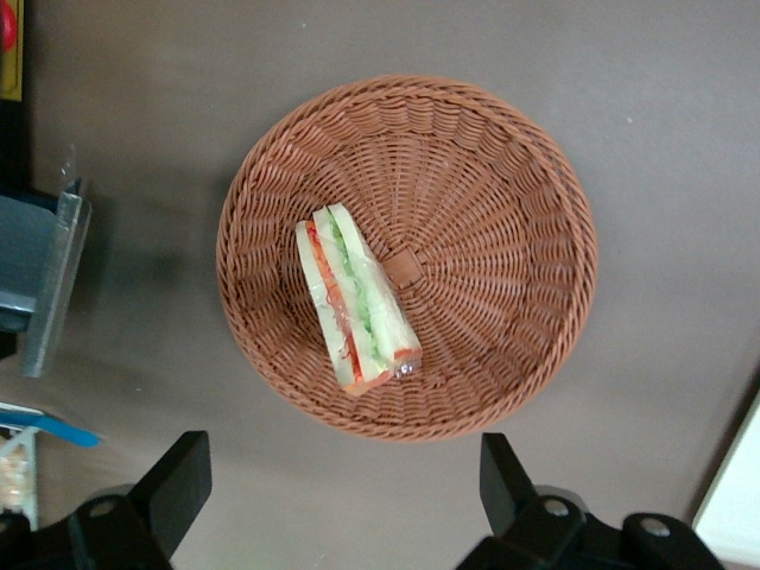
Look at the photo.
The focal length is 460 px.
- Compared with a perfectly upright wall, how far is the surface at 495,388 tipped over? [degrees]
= 27
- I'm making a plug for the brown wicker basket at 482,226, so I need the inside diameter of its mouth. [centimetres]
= 27.3
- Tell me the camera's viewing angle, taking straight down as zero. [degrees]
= 17
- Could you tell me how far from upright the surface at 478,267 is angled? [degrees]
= 83
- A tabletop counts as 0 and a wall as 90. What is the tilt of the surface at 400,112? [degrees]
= 61
